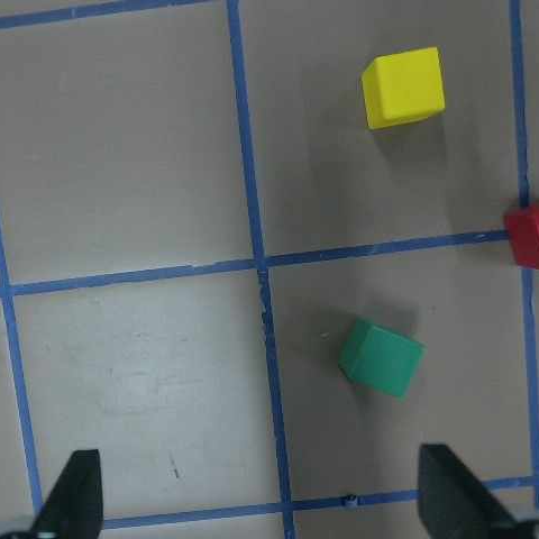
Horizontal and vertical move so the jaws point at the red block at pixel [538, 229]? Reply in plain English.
Correction is 25.0 cm right and 6.1 cm up.
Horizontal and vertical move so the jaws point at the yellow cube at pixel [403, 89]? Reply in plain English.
Correction is 13.6 cm right and 17.3 cm up.
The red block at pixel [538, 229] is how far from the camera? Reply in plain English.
The red block at pixel [538, 229] sits about 42.6 cm away.
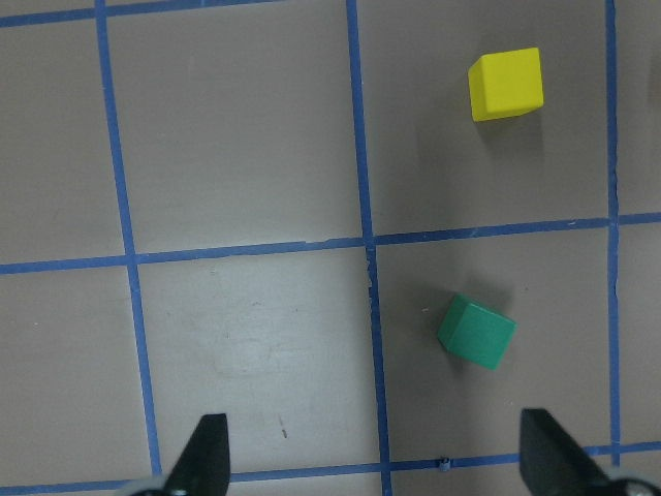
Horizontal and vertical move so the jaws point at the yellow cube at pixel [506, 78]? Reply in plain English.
Correction is 13.6 cm right and 17.6 cm up.
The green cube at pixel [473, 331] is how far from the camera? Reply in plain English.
The green cube at pixel [473, 331] sits about 43.7 cm away.
